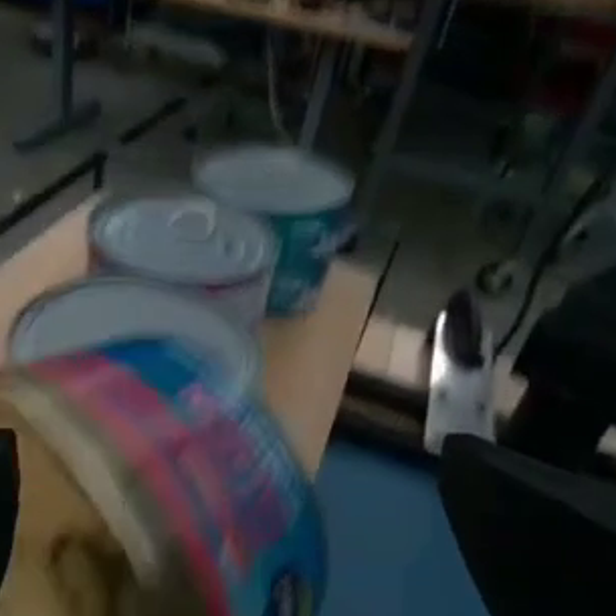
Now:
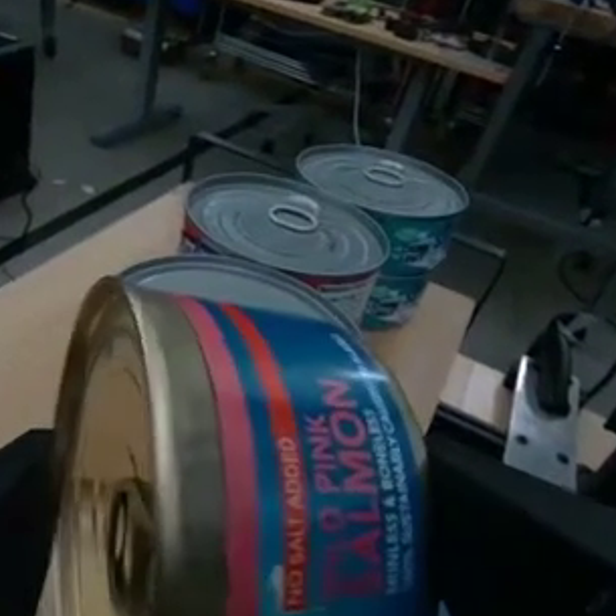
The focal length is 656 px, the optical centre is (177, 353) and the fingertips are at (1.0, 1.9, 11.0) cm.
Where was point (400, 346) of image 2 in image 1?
[309, 331]
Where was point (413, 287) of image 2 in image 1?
[314, 273]
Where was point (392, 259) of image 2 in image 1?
[287, 254]
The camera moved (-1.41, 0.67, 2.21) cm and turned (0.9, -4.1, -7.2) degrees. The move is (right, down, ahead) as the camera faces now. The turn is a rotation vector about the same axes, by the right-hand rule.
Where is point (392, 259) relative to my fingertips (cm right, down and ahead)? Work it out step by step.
Match in image 1: (287, 254)
Lens distortion: small
Corrected for the turn = (287, 254) rotated by (-0.9, 4.1, 7.2) degrees = (347, 281)
Disparity in x = 347 − 392 = -45 px
Pixels from centre = 347 − 177 = 170 px
Depth = (focal length × move right − pixels from centre × move ahead) ÷ disparity = (656 × (-1.41) − 170 × 2.21) ÷ (-45) = (-924.96 − 375.7) ÷ (-45) = -1300.66 ÷ (-45) = 28.9 cm
Right of the camera = (x − centre x) × depth ÷ focal length = (392 − 177) × 28.9 ÷ 656 = 9.5 cm
Down from the camera = (y − centre y) × depth ÷ focal length = (259 − 353) × 28.9 ÷ 656 = -4.1 cm
From the fingertips = (right, down, depth) − fingertips = (9.5, -4.1, 28.9) − (1.0, 1.9, 11.0) = (8.5, -6.0, 17.9) cm
Between the fingers? no
